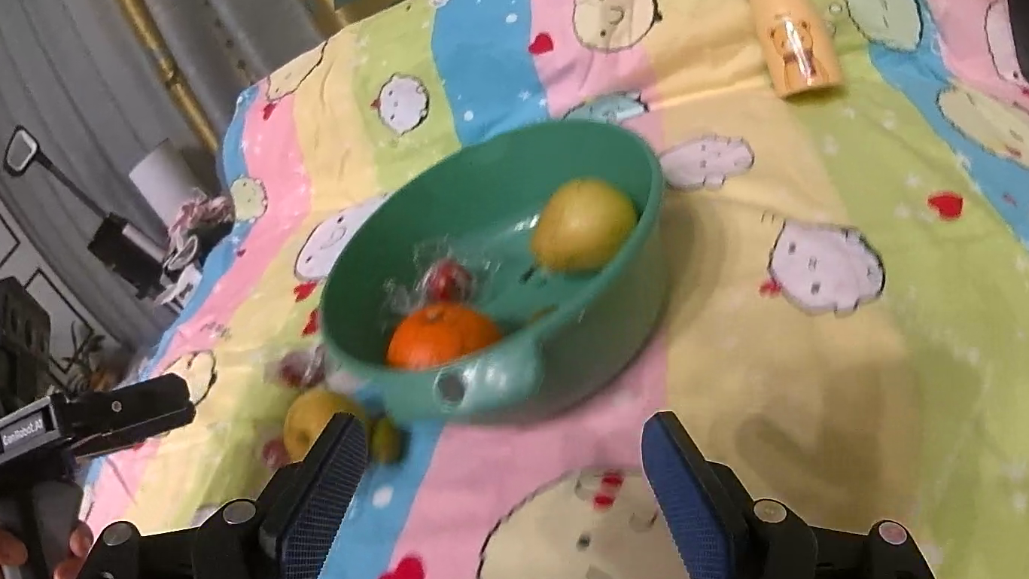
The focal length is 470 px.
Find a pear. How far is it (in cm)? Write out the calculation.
Position in the image: (591, 217)
Edge pixels: (553, 271), (611, 185)
Apparent size = sqrt((611 - 553)^2 + (271 - 185)^2) = 104 px
True size: about 6.2 cm
Distance = focal length * true size / apparent size = 470 * 6.2 / 104 = 28.0 cm
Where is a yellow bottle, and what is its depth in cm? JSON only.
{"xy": [800, 54], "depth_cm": 28.9}
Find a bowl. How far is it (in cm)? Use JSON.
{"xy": [574, 329], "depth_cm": 17.5}
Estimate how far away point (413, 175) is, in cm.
57.0
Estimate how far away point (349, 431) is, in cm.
10.6
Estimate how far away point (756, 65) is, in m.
0.37
